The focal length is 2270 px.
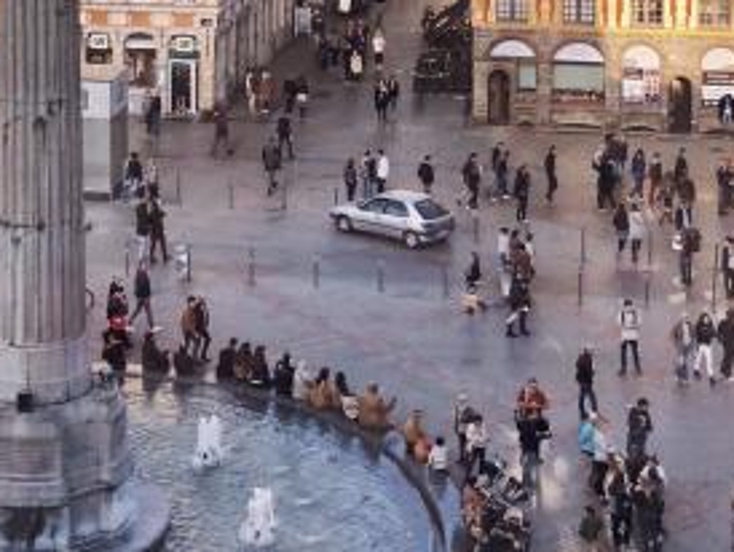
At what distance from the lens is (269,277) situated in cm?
5282

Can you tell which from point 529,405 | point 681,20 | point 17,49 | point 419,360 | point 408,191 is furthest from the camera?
point 681,20

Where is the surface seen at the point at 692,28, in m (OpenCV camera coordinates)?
(10.17, -7.76, 71.57)

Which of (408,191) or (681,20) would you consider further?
(681,20)

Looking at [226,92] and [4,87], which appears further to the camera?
[226,92]

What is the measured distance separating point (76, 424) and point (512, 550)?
6.80 meters

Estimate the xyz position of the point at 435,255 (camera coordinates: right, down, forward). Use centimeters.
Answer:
(165, -49, 5539)

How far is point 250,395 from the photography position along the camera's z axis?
42.5m

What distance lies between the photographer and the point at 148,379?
43814 millimetres

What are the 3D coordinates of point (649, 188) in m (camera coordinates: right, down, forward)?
(7.47, -2.31, 60.62)

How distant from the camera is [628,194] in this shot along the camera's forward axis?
61910mm

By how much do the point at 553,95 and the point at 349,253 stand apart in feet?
62.5

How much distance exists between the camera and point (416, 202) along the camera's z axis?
186 ft

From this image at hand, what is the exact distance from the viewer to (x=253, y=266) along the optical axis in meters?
53.7

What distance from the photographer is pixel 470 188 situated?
201ft

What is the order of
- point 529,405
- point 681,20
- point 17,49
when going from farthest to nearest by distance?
1. point 681,20
2. point 529,405
3. point 17,49

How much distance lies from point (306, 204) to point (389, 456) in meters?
22.6

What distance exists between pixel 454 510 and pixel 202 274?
1805 cm

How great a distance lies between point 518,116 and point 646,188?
1228 centimetres

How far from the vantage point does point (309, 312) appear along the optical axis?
49680 millimetres

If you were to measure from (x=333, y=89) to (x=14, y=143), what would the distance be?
1855 inches

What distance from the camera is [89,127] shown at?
6077 cm

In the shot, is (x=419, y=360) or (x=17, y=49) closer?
(x=17, y=49)
